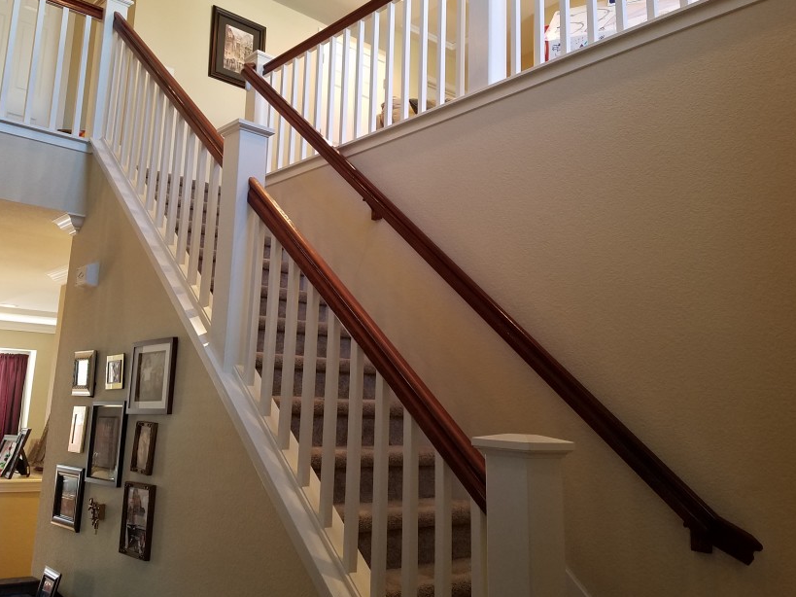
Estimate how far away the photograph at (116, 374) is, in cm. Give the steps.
Edge pixels: (115, 354), (115, 389)
True size ~ 17.1 cm
Apparent size = 389 - 354 = 35 px
Focal length ~ 750 px
Depth = focal length * true size / apparent size = 750 * 17.1 / 35 = 366.4 cm
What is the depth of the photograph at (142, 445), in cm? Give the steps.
Edge pixels: (147, 420), (140, 474)
True size ~ 23.0 cm
Apparent size = sqrt((147 - 140)**2 + (474 - 420)**2) = 54 px
Depth = focal length * true size / apparent size = 750 * 23.0 / 54 = 319.4 cm
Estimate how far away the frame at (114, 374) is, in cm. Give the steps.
Edge pixels: (115, 354), (114, 390)
True size ~ 17.1 cm
Apparent size = sqrt((115 - 114)**2 + (390 - 354)**2) = 36 px
Depth = focal length * true size / apparent size = 750 * 17.1 / 36 = 356.3 cm
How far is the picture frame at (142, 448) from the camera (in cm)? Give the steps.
Edge pixels: (147, 421), (140, 474)
True size ~ 23.0 cm
Apparent size = sqrt((147 - 140)**2 + (474 - 421)**2) = 53 px
Depth = focal length * true size / apparent size = 750 * 23.0 / 53 = 325.5 cm
